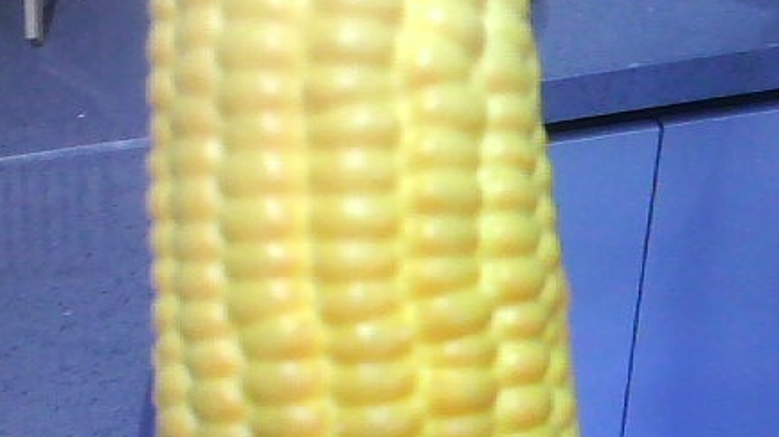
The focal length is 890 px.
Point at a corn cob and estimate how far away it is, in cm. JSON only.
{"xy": [366, 412], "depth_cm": 8.7}
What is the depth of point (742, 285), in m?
0.890
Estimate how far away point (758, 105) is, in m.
0.756
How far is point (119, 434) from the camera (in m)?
0.479
